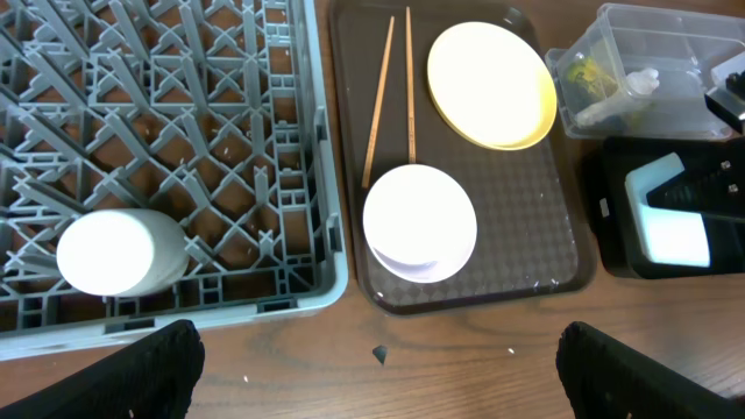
Q1. Would it be wrong to say the gripper is to the left of the white cup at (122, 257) in the wrist camera image? Return JSON.
A1. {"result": "yes"}

Q2. To centre the white cup by trimming the frame, which side should I trim, left or right? Return JSON.
A2. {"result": "right"}

